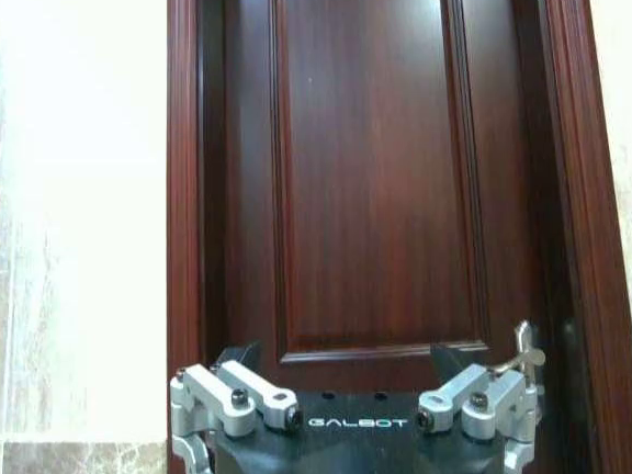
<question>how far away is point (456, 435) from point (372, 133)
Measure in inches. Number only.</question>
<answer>28</answer>
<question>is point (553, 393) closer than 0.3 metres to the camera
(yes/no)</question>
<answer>no</answer>
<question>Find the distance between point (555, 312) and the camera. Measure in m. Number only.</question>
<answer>0.67</answer>
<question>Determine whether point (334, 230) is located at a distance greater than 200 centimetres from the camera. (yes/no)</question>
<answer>no</answer>
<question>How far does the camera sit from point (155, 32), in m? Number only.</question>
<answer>0.85</answer>
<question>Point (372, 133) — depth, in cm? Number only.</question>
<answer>80</answer>
